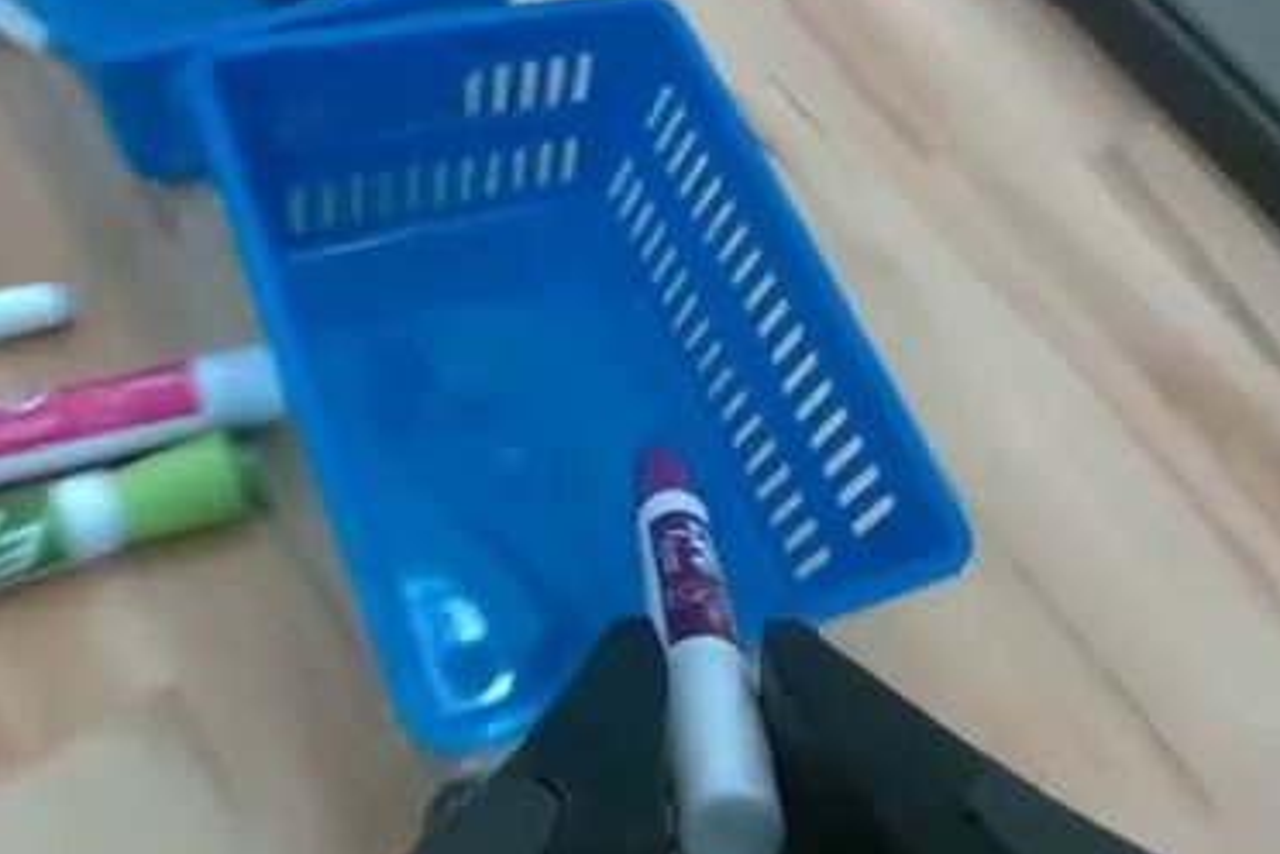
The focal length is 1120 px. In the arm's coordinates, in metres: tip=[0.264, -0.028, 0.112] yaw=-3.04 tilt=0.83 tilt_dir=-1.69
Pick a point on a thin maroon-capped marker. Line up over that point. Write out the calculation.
Thin maroon-capped marker: pixel (683, 649)
Going straight down, the gripper lands at: (505, 839)
Error right in the picture ≈ -0.005 m (as if seen from straight overhead; perspective puts the point's pixel right of the landing spot)
Error up in the picture ≈ -0.001 m
Picture right, in the arm's axes = (cos(yaw), sin(yaw)) = (cos(-3.04), sin(-3.04)) = (-0.995, -0.101)
Picture up, in the arm's axes = (-sin(yaw), cos(yaw)) = (0.101, -0.995)
Move = error right × picture right + error up × picture up = -0.005 × (-0.995, -0.101) + (-0.001) × (0.101, -0.995) = (0.005, 0.002) m
New position = tip + move = (0.264, -0.028) + (0.005, 0.002) = (0.269, -0.026) m
Length of the move = √(0.005² + 0.002²) = 0.005 m
Lined up before moving (within 0.02 m)? 0.005 < 0.02, so yes
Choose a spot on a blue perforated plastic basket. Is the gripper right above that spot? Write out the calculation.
Blue perforated plastic basket: pixel (824, 514)
Going straight down, the gripper lands at: (505, 839)
Error right in the picture ≈ 0.064 m
Error up in the picture ≈ 0.068 m
Picture right, in the arm's axes = (cos(yaw), sin(yaw)) = (cos(-3.04), sin(-3.04)) = (-0.995, -0.101)
Picture up, in the arm's axes = (-sin(yaw), cos(yaw)) = (0.101, -0.995)
Move = error right × picture right + error up × picture up = 0.064 × (-0.995, -0.101) + 0.068 × (0.101, -0.995) = (-0.057, -0.074) m
New position = tip + move = (0.264, -0.028) + (-0.057, -0.074) = (0.207, -0.102) m
Length of the move = √((-0.057)² + (-0.074)²) = 0.093 m
Lined up (within 0.02 m)? 0.093 ≥ 0.02, so no
